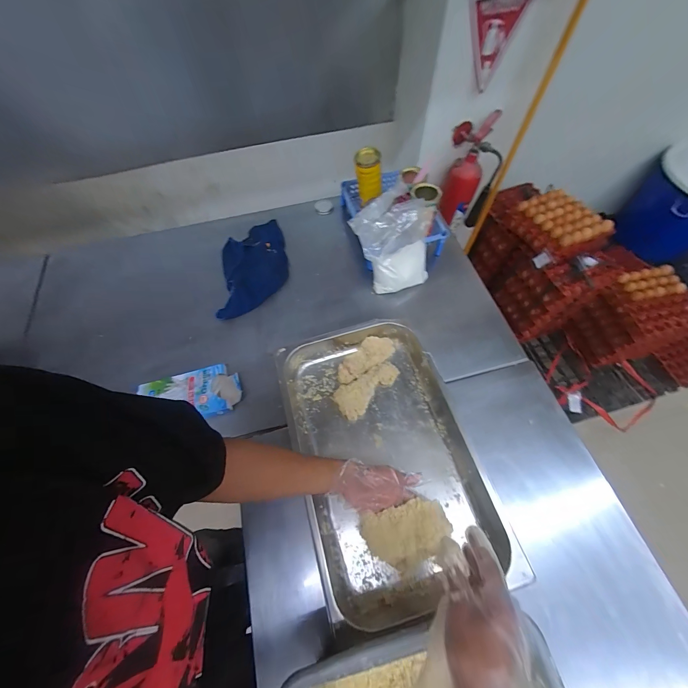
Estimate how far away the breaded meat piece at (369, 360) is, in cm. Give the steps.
Edge pixels: (338, 378), (393, 342)
True size ≈ 15.1 cm
Size in pixels = √((393 - 338)² + (378 - 342)²) = 66 px
Focal length ≈ 300 px
Distance from the camera = focal length · true size / size in pixels = 300 · 15.1 / 66 = 68.6 cm
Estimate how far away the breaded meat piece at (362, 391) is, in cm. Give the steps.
Edge pixels: (391, 362), (342, 415)
True size ≈ 16.0 cm
Size in pixels = √((391 - 342)² + (415 - 362)²) = 72 px
Distance from the camera = focal length · true size / size in pixels = 300 · 16.0 / 72 = 66.7 cm
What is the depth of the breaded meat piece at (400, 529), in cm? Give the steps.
Edge pixels: (368, 548), (450, 523)
True size ≈ 14.5 cm
Size in pixels = √((450 - 368)² + (548 - 523)²) = 86 px
Distance from the camera = focal length · true size / size in pixels = 300 · 14.5 / 86 = 50.6 cm
